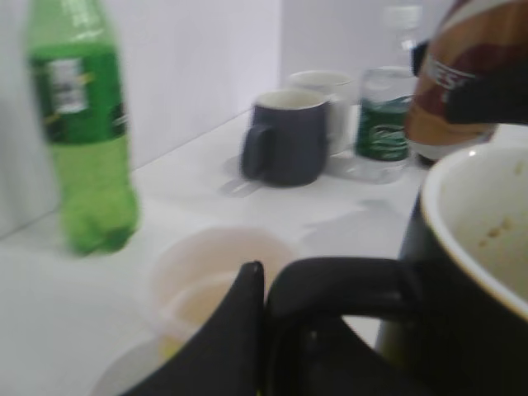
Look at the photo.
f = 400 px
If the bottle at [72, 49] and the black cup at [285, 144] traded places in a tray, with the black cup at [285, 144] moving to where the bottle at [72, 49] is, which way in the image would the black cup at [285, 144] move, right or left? Left.
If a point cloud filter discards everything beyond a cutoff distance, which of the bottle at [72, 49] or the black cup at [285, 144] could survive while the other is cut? The bottle.
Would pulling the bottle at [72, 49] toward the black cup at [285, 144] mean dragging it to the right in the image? Yes.
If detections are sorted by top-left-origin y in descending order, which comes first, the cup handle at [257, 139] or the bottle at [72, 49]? The cup handle.
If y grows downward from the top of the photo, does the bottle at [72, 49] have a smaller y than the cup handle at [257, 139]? Yes.
